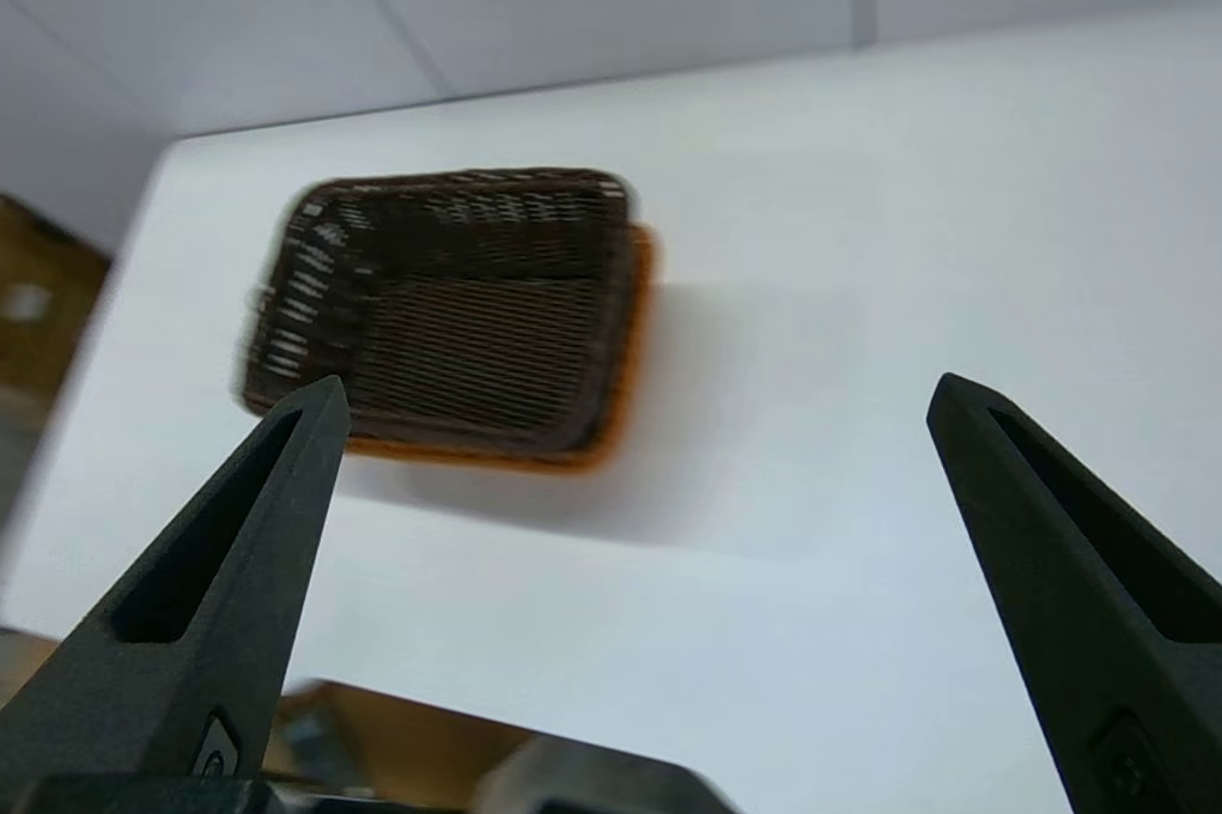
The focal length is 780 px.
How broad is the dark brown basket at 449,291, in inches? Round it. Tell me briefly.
Something like 9 inches.

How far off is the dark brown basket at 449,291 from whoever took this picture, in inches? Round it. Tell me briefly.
About 28 inches.

